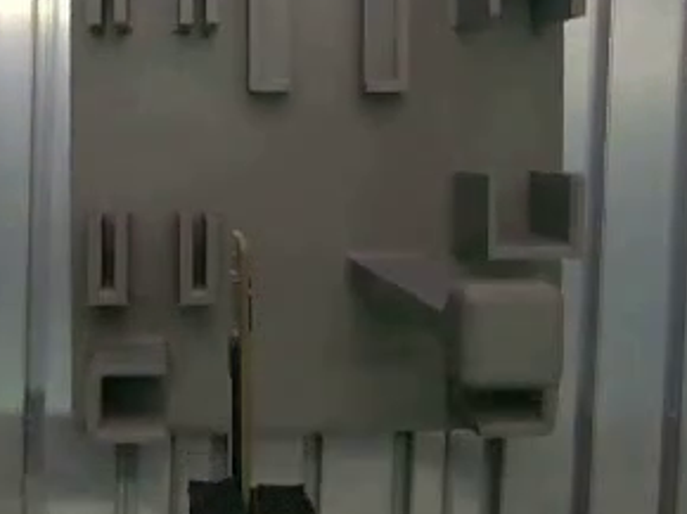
1. camera to the spot at pixel (427, 74) distance pls
Report lengths in cm. Roughly is fine. Digits only.
40
2. What's the length of the vector from the spot at pixel (628, 302) to the spot at pixel (593, 195) in cm? Roughly is fine. Digits only.
5
3. Depth to the spot at pixel (159, 197), please. Report lengths in cm. Roughly is fine. Digits only.
38
4. How far from the camera would you say the spot at pixel (193, 410) is in cm? Roughly is fine. Digits only.
40
5. Estimate the distance between the camera and the spot at pixel (593, 195). Report lengths in cm. Roughly is fine. Digits only.
43
6. How far away from the viewer does the spot at pixel (666, 55) sit in cm? Roughly is fine. Digits only.
43
7. How far apart are the spot at pixel (193, 410) and the spot at pixel (666, 55) in real space, point to point in cm? Roughly is fine. Digits only.
26
8. What's the camera's distance to the spot at pixel (474, 69) in cm? Roughly is fine. Digits only.
40
